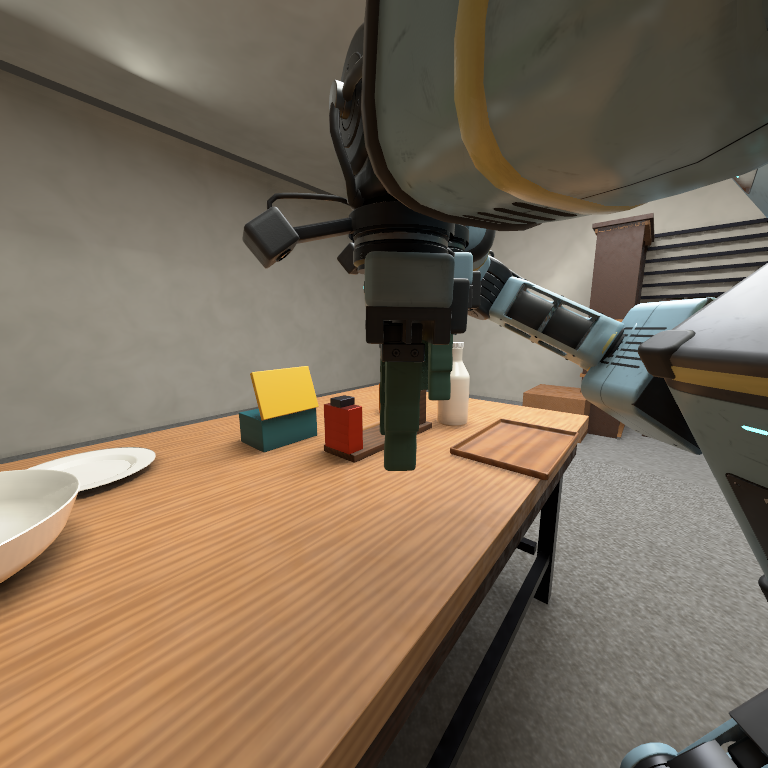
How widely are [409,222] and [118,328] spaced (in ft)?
13.397

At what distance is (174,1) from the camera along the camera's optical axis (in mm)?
1978

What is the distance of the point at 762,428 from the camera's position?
29.3 cm

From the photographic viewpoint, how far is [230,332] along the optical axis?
405.1 cm

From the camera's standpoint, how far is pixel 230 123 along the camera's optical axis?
10.370 ft

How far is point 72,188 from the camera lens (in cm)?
285.4

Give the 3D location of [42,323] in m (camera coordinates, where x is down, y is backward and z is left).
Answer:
(-0.536, -2.806, 3.025)

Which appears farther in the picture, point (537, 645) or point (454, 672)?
point (537, 645)

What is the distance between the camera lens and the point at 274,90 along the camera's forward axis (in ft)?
8.937

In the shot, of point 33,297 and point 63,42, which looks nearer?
point 63,42

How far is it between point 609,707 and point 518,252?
462.4 centimetres

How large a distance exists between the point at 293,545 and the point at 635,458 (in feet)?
10.301

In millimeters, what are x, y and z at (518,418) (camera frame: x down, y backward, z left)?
(126, -1161, -493)

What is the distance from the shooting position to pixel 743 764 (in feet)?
1.400

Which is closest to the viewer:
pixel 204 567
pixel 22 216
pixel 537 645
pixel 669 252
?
pixel 204 567

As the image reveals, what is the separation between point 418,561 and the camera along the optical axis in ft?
1.493

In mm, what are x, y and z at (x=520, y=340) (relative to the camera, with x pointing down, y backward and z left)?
(-626, -4558, -1964)

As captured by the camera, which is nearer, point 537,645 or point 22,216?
point 537,645

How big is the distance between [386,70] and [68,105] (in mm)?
4509

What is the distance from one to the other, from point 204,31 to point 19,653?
338.7 cm

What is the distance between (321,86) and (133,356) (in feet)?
10.263

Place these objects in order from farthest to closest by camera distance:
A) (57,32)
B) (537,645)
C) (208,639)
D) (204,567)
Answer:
(57,32) → (537,645) → (204,567) → (208,639)

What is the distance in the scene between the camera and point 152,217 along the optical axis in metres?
3.315
